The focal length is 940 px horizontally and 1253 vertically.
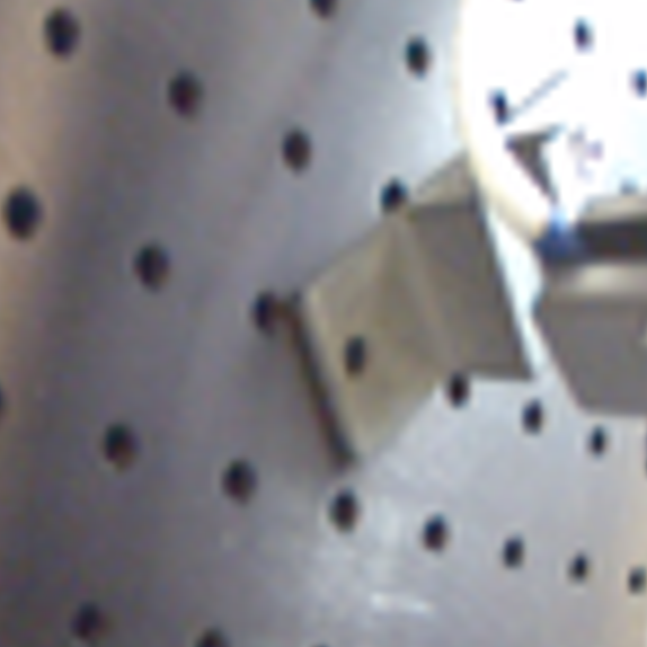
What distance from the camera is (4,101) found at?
14.8cm

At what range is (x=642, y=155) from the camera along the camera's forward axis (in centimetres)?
23.6

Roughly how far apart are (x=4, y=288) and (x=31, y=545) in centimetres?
3.3

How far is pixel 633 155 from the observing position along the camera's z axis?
0.234 metres

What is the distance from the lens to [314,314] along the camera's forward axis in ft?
0.577

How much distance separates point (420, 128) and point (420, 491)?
0.190 ft

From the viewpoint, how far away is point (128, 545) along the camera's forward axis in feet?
0.527

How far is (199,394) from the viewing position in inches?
6.62

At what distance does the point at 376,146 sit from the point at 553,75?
0.179 ft

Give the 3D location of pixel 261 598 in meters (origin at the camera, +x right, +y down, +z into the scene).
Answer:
(-0.012, 0.039, 0.175)

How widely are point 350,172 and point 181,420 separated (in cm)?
5.1

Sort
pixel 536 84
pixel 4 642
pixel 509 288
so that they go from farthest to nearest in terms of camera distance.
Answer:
1. pixel 536 84
2. pixel 509 288
3. pixel 4 642

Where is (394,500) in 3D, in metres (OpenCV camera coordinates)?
(0.015, 0.028, 0.192)

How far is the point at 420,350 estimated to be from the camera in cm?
19.0

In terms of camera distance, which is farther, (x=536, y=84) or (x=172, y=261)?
(x=536, y=84)

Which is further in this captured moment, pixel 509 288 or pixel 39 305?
pixel 509 288

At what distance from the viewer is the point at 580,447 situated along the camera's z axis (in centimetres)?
22.4

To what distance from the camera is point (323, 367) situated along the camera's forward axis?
178mm

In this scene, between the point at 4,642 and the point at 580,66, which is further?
the point at 580,66

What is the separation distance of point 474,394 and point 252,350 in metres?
0.056

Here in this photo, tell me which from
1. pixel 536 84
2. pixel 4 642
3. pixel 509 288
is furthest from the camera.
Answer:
pixel 536 84

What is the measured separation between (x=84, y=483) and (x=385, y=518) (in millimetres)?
65

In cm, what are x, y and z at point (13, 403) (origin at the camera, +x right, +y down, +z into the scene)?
(-5.2, 1.0, 14.9)
